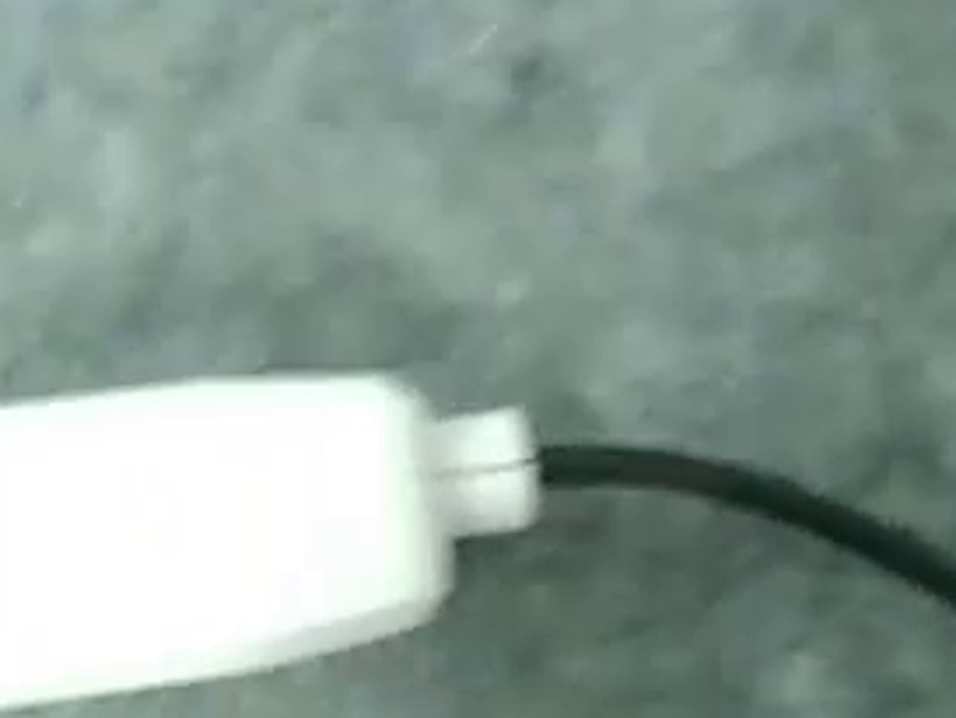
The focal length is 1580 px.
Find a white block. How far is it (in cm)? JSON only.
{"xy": [71, 544], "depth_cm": 11.3}
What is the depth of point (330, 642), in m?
0.12
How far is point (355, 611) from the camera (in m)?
0.12
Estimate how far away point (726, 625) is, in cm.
14.2
